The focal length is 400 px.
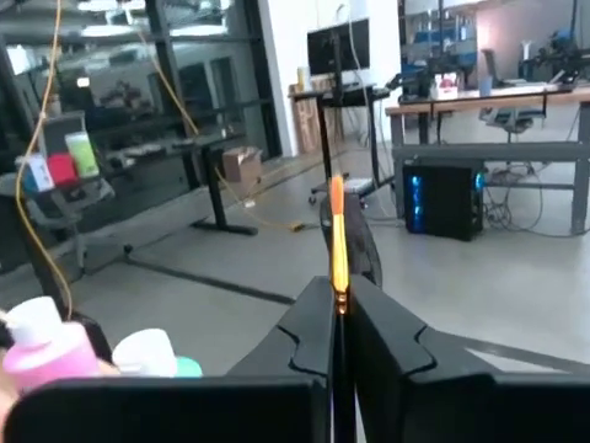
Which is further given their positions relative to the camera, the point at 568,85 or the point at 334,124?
the point at 334,124

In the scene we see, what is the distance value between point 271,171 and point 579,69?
3187 mm

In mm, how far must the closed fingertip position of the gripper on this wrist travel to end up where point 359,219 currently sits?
1618

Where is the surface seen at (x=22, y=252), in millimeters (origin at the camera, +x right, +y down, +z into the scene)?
(-2028, 233, 2994)

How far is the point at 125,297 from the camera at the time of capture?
2.408 m

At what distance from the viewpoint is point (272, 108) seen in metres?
5.173

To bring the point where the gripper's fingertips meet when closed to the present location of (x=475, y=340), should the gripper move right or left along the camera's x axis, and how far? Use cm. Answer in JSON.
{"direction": "right", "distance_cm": 72.4}

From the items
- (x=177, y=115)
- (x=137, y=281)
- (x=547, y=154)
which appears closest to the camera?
(x=547, y=154)

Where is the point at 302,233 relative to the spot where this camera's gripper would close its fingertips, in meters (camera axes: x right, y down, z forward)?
(0.048, 0.068, 2.848)

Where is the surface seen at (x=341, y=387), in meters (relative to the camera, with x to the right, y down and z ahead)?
(0.010, 0.036, 0.087)

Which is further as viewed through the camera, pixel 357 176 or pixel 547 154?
pixel 357 176

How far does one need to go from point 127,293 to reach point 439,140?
2478 mm

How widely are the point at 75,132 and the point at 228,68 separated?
2.753 meters

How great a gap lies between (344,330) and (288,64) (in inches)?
202.25

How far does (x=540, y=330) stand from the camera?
5.225 feet

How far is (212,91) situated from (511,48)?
3030 millimetres

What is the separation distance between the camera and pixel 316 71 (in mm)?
3165

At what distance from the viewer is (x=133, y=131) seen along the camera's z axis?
3.777 metres

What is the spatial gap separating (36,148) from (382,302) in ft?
7.912

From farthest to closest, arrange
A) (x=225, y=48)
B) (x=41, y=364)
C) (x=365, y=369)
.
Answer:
(x=225, y=48), (x=41, y=364), (x=365, y=369)

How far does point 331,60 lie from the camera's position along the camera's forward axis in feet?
9.787

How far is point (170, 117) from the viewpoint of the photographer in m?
4.071

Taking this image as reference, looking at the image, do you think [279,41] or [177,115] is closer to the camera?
[177,115]

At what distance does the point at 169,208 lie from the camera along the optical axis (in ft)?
13.202

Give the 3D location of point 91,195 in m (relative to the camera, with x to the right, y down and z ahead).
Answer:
(-1.474, -0.192, 2.913)

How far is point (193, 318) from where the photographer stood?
209.0cm

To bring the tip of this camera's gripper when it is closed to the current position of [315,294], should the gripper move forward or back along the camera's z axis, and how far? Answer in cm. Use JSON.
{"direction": "back", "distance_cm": 1.9}
